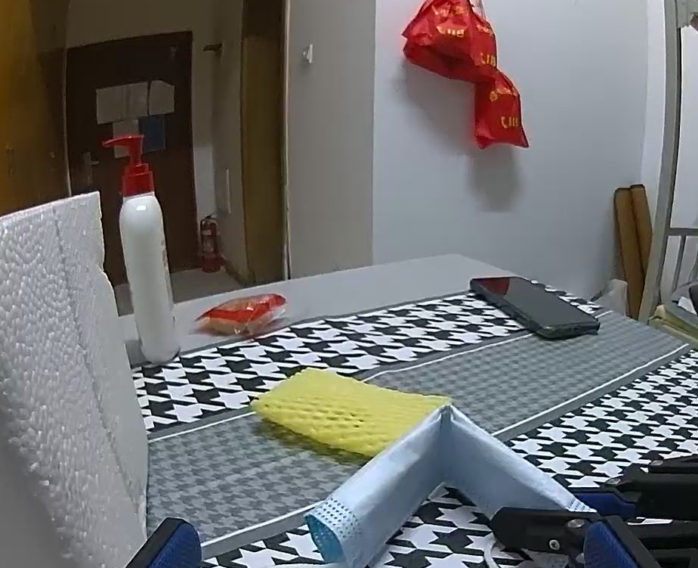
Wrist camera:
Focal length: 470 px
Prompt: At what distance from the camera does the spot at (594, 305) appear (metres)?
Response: Approximately 0.505 metres.

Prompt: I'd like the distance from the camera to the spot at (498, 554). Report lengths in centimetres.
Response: Approximately 17.6 centimetres.

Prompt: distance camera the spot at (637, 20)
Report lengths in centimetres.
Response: Approximately 180.5 centimetres.

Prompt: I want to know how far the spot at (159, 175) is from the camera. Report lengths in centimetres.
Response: Approximately 354.8 centimetres.

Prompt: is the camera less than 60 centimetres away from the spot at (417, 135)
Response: No.

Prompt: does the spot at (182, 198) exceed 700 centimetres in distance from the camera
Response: No.

